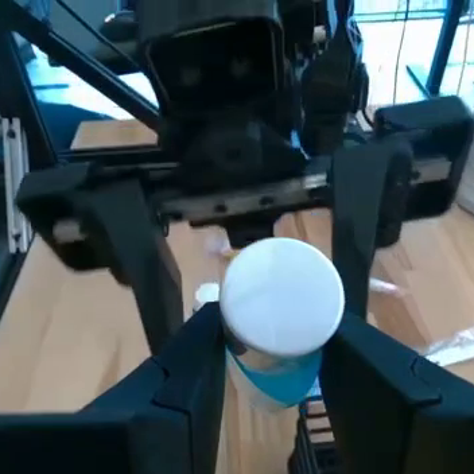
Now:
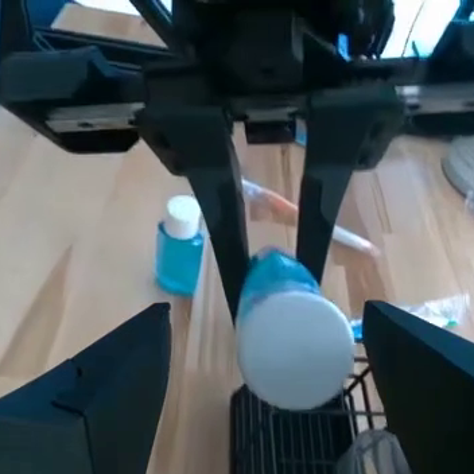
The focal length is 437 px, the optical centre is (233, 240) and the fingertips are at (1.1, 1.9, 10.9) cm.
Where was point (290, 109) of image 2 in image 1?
[260, 196]
